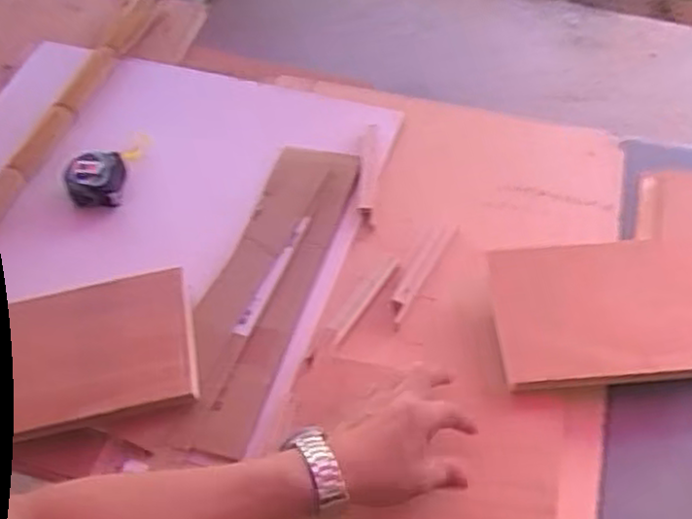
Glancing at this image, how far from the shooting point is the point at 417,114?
0.894 m

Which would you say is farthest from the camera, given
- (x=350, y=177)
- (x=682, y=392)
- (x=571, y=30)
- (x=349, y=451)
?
(x=571, y=30)

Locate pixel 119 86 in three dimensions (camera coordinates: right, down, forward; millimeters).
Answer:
(-287, -218, 924)

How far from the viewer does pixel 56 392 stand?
66.5 cm

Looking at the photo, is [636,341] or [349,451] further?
[636,341]

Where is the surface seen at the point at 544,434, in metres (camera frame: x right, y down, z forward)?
(0.174, 0.153, 0.639)

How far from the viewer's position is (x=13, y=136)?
0.956 m

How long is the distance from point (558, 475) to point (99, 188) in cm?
53.5

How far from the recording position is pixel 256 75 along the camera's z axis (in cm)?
90.7

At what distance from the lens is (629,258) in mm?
729

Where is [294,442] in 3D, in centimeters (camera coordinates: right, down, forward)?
(-4.0, 14.0, 56.0)

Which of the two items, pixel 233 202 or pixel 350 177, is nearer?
pixel 350 177

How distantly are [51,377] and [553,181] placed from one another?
56.4 centimetres

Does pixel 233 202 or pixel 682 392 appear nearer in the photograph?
pixel 682 392

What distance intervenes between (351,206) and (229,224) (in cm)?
24.5

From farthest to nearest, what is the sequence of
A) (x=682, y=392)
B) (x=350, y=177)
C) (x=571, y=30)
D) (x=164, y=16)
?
(x=571, y=30) > (x=164, y=16) > (x=350, y=177) > (x=682, y=392)

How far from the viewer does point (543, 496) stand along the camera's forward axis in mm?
611

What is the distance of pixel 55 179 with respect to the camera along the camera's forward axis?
2.575 ft

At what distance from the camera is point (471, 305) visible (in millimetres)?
718

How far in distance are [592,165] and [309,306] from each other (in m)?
0.374

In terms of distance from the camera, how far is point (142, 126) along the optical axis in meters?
0.935

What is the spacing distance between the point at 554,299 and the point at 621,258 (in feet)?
0.279

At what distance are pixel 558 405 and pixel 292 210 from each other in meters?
0.335
